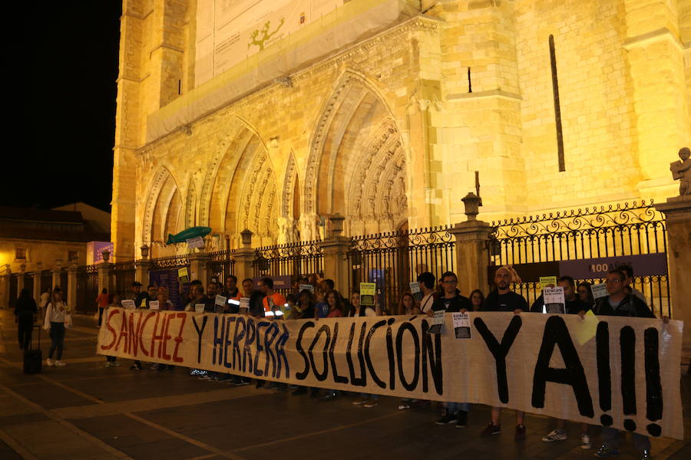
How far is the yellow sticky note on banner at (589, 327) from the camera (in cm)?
451.6
